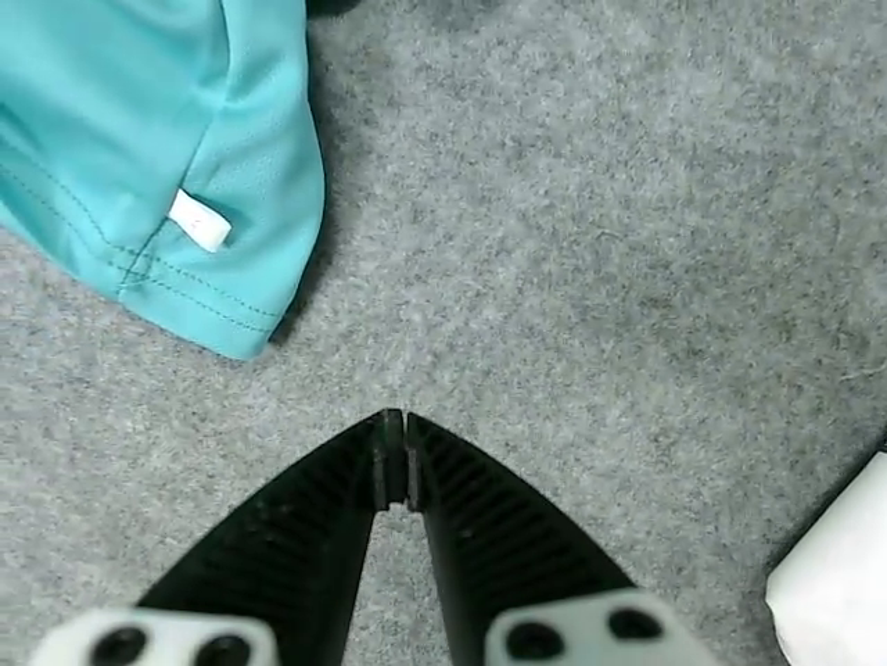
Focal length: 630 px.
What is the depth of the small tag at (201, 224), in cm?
16.3
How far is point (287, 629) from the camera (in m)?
0.078
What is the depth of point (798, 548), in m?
0.237
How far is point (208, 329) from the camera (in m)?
0.196
